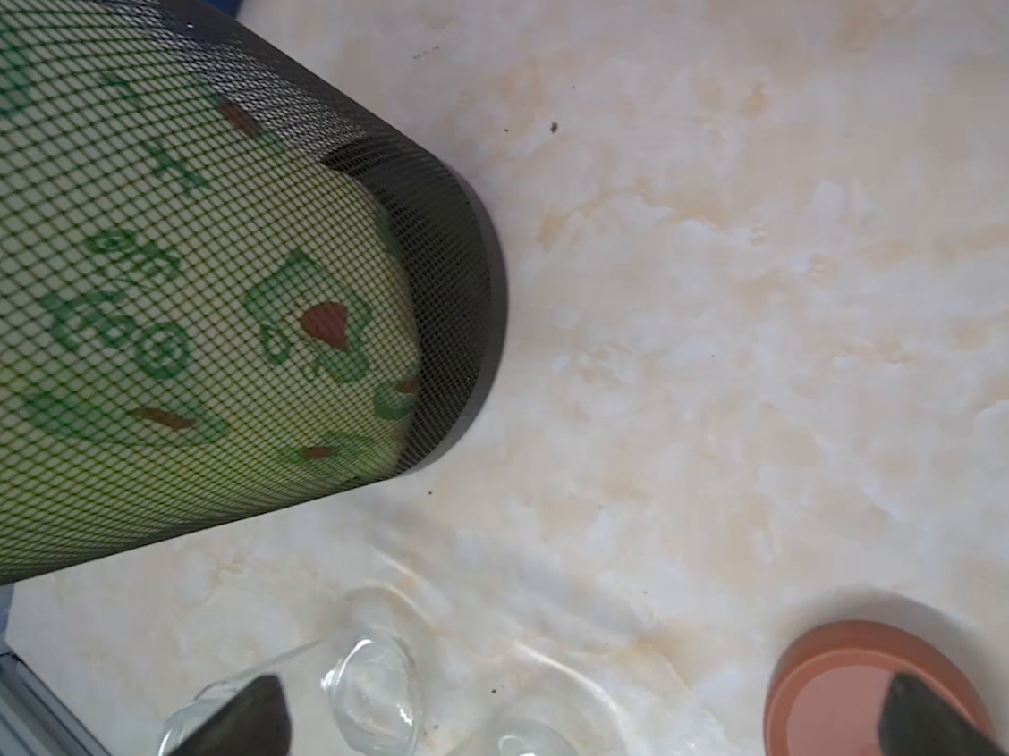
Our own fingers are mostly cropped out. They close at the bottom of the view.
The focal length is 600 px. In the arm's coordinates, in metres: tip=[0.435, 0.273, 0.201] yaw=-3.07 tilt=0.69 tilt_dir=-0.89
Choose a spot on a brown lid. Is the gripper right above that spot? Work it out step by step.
Brown lid: pixel (837, 667)
Going straight down, the gripper lands at: (768, 541)
Error right in the image ≈ 0.028 m
Error up in the image ≈ -0.040 m
Image right, in the arm's axes = (cos(yaw), sin(yaw)) = (cos(-3.07), sin(-3.07)) = (-0.997, -0.072)
Image up, in the arm's axes = (-sin(yaw), cos(yaw)) = (0.072, -0.997)
Move = error right × image right + error up × image up = 0.028 × (-0.997, -0.072) + (-0.040) × (0.072, -0.997) = (-0.031, 0.038) m
New position = tip + move = (0.435, 0.273) + (-0.031, 0.038) = (0.404, 0.311) m
Length of the move = √((-0.031)² + 0.038²) = 0.049 m
Lined up (within 0.02 m)? 0.049 ≥ 0.02, so no
